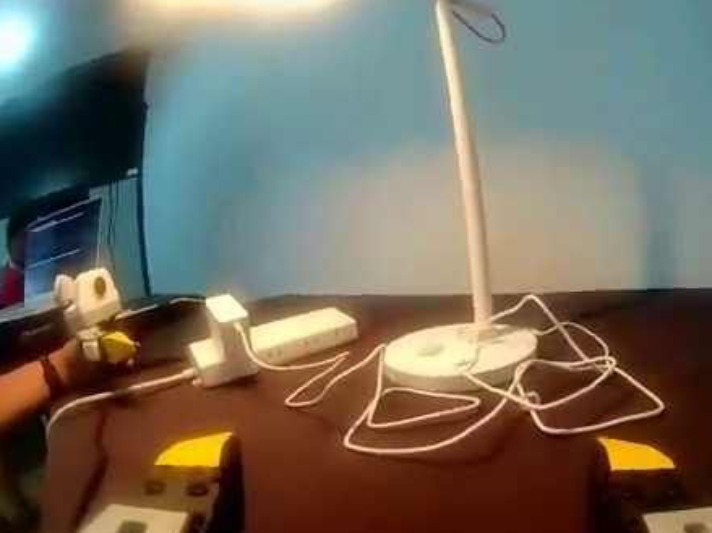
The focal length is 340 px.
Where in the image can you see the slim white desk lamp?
(466, 170)

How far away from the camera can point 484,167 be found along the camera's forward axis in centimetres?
57.6

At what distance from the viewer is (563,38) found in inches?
16.79

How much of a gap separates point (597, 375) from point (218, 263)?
137.5 centimetres

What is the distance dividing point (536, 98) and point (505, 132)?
88mm

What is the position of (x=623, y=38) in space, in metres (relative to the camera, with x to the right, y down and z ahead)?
(0.426, -0.411, 0.350)

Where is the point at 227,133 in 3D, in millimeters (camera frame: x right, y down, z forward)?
(-517, -517, 1210)

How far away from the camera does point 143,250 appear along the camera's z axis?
2280mm

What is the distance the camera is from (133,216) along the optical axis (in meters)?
2.253

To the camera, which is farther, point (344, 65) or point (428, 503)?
point (344, 65)

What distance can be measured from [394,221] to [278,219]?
1.418 feet

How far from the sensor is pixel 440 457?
0.154m

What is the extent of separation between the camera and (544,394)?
19.1 cm

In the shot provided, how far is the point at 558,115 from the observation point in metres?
0.466

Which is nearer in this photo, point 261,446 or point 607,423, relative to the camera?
point 607,423

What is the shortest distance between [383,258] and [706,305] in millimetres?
628

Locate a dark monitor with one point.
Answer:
(67, 136)

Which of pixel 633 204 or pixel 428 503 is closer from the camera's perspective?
pixel 428 503

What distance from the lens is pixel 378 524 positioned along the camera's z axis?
0.372 feet

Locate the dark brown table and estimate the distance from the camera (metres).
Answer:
(414,512), 0.117 metres

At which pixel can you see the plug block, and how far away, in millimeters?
[226, 341], 296 millimeters
